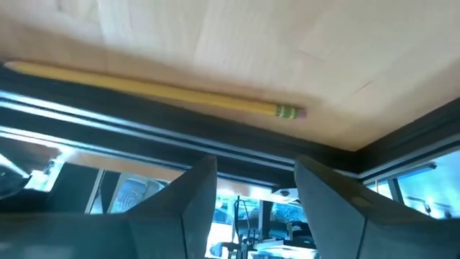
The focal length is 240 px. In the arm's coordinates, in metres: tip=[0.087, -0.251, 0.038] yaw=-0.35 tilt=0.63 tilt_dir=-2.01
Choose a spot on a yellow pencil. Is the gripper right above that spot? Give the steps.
Yellow pencil: at (155, 91)
Where the gripper would land: (252, 90)
Offset right in the picture: about -0.058 m
Offset up in the picture: about -0.004 m
Picture right, in the arm's axes = (cos(yaw), sin(yaw)) = (cos(-0.35), sin(-0.35)) = (0.939, -0.343)
Picture up, in the arm's axes = (-sin(yaw), cos(yaw)) = (0.343, 0.939)
Move = offset right * picture right + offset up * picture up = -0.058 * (0.939, -0.343) + (-0.004) * (0.343, 0.939) = (-0.056, 0.016) m
Goal = tip + move = (0.087, -0.251) + (-0.056, 0.016) = (0.031, -0.235) m
Length of the move = sqrt((-0.056)^2 + 0.016^2) = 0.058 m
Lined up (within 0.02 m)? 0.058 >= 0.02, so no
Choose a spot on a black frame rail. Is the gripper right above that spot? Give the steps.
Black frame rail: at (215, 140)
Where the gripper would land: (252, 90)
Offset right in the picture: about -0.022 m
Offset up in the picture: about -0.039 m
Picture right, in the arm's axes = (cos(yaw), sin(yaw)) = (cos(-0.35), sin(-0.35)) = (0.939, -0.343)
Picture up, in the arm's axes = (-sin(yaw), cos(yaw)) = (0.343, 0.939)
Move = offset right * picture right + offset up * picture up = -0.022 * (0.939, -0.343) + (-0.039) * (0.343, 0.939) = (-0.034, -0.029) m
Goal = tip + move = (0.087, -0.251) + (-0.034, -0.029) = (0.053, -0.280) m
Length of the move = sqrt((-0.034)^2 + (-0.029)^2) = 0.045 m
Lined up (within 0.02 m)? 0.045 >= 0.02, so no
